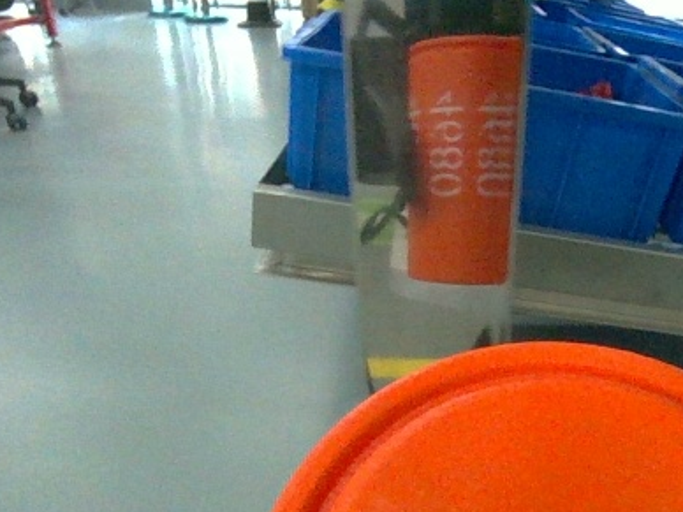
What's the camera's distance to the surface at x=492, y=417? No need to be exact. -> 7 cm.
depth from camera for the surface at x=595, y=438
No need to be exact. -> 7 cm.
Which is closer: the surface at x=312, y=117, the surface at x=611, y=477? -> The surface at x=611, y=477.
